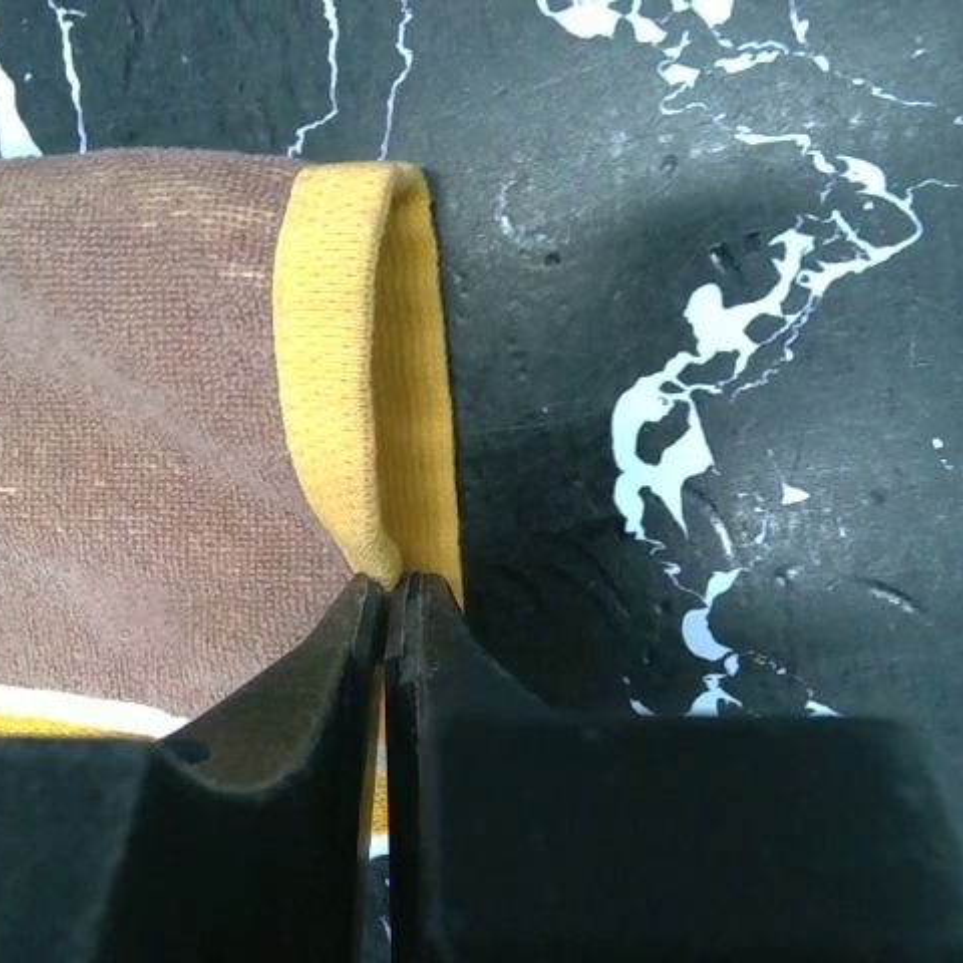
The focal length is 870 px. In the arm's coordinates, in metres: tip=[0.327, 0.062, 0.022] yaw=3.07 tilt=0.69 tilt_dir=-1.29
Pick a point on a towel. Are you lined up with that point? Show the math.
Towel: pixel (21, 430)
Spot straight below the gripper: (408, 570)
Offset right in the image ~ -0.079 m
Offset up in the image ~ 0.022 m
Image right, in the arm's axes = (cos(yaw), sin(yaw)) = (cos(3.07), sin(3.07)) = (-0.997, 0.072)
Image up, in the arm's axes = (-sin(yaw), cos(yaw)) = (-0.072, -0.997)
Move = offset right * image right + offset up * image up = -0.079 * (-0.997, 0.072) + 0.022 * (-0.072, -0.997) = (0.077, -0.028) m
Goal = tip + move = (0.327, 0.062) + (0.077, -0.028) = (0.404, 0.034) m
Distance to move = sqrt(0.077**2 + (-0.028)**2) = 0.082 m
Lined up (within 0.02 m)? 0.082 >= 0.02, so no
